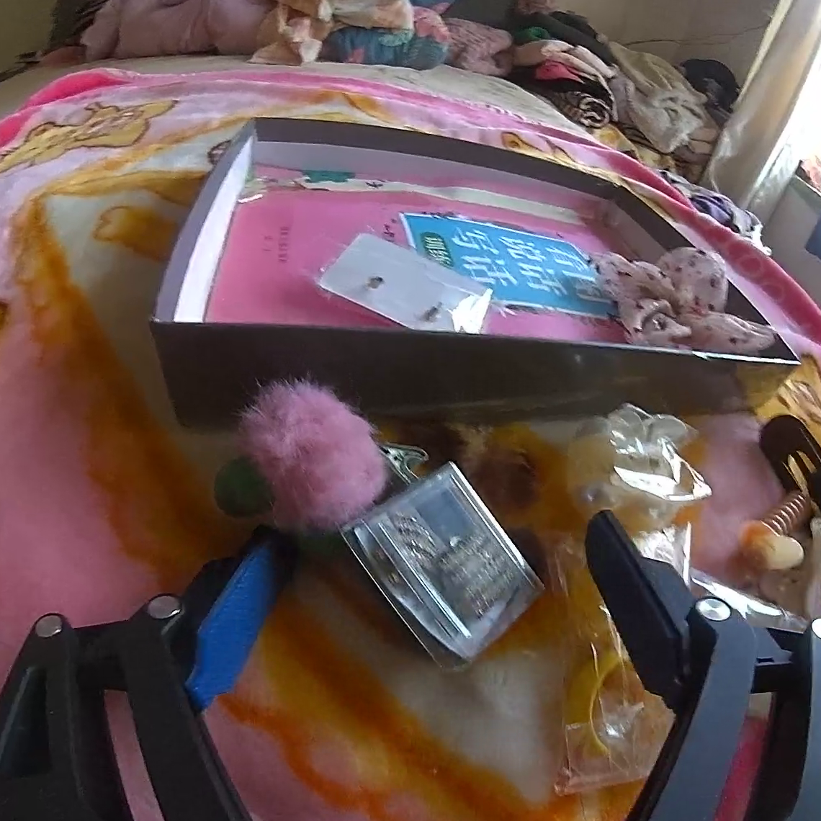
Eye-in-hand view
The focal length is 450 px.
Prompt: With a barrier placed midway between the dotted fabric scrunchie at x=674, y=300 and the earring card at x=401, y=289, which side of it in the image, left or right, would the arm reach to grab the dotted fabric scrunchie at x=674, y=300?
Response: right

Prompt: With a gradient filter shading the lower part of the frame, which of the earring card at x=401, y=289 or the pink pompom at x=311, y=462 receives heavier shading?
Response: the pink pompom

Prompt: In which direction, right or left, would the dotted fabric scrunchie at x=674, y=300 travel across the frame if it were taken away from the middle?
Response: right

Prompt: Taking image rows numbered from the bottom, is the row of the pink pompom at x=311, y=462 minus the row of the dotted fabric scrunchie at x=674, y=300 positive or negative?
Response: negative

